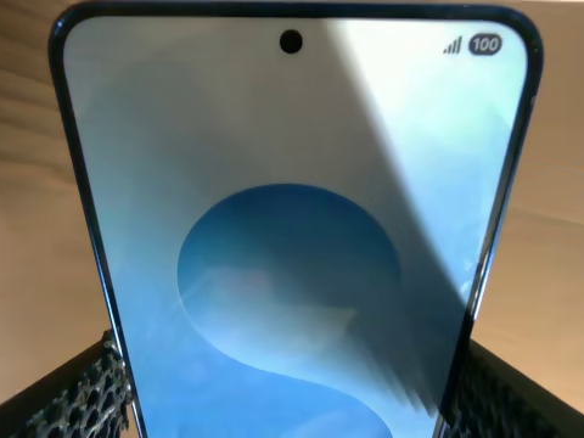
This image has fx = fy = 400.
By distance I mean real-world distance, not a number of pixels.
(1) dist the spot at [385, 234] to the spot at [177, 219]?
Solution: roughly 3.9 centimeters
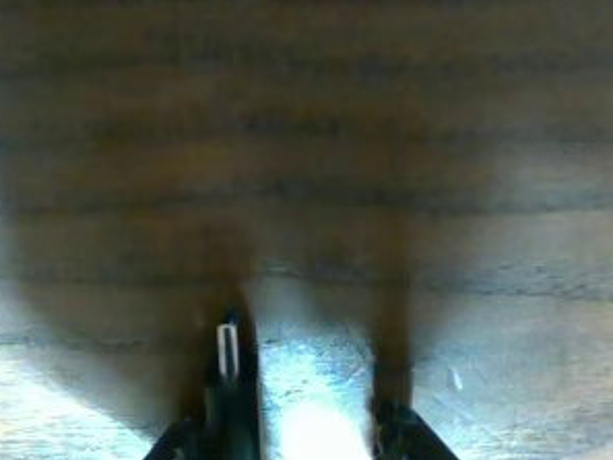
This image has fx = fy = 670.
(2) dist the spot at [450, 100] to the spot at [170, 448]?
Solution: roughly 5.5 centimeters
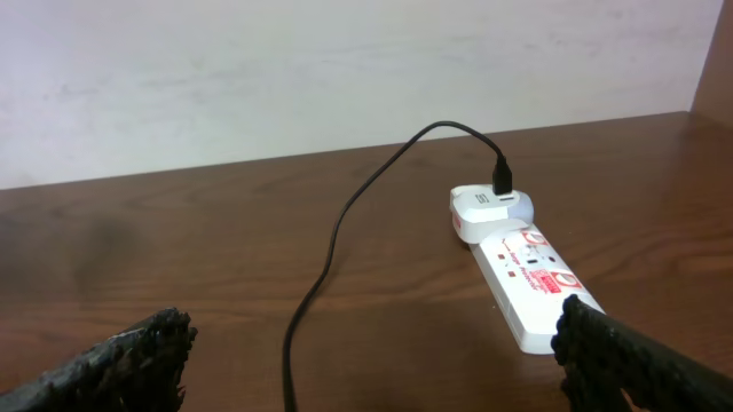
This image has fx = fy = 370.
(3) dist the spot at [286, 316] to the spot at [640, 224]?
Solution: roughly 36.5 centimeters
